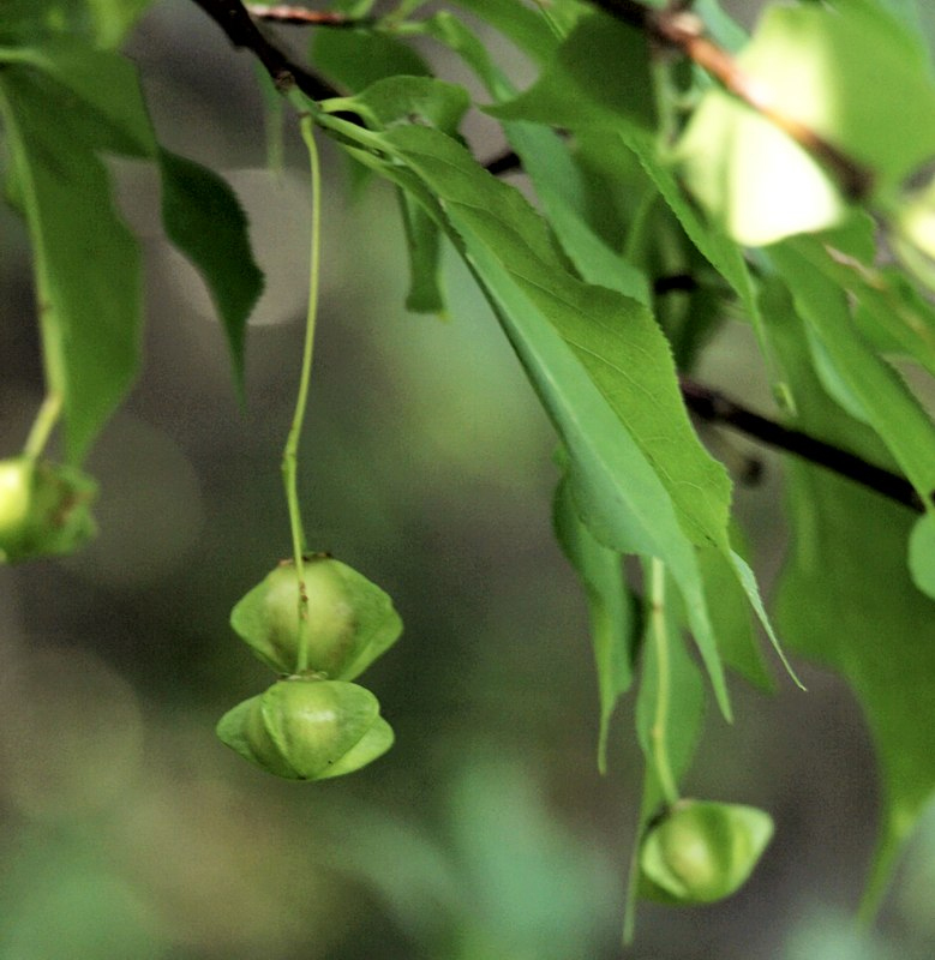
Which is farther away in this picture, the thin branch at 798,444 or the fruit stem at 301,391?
the thin branch
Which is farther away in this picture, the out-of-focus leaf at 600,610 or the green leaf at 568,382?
the out-of-focus leaf
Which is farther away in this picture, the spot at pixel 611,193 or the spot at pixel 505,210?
the spot at pixel 611,193
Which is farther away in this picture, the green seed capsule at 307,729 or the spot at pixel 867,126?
the green seed capsule at 307,729
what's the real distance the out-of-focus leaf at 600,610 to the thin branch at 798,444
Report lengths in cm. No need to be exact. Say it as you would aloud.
four centimetres
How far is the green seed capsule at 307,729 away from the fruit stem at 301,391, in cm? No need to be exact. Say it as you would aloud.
three centimetres
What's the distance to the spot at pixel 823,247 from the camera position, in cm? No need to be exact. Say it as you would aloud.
fifteen centimetres
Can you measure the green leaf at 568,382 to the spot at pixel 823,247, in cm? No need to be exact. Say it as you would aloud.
two centimetres
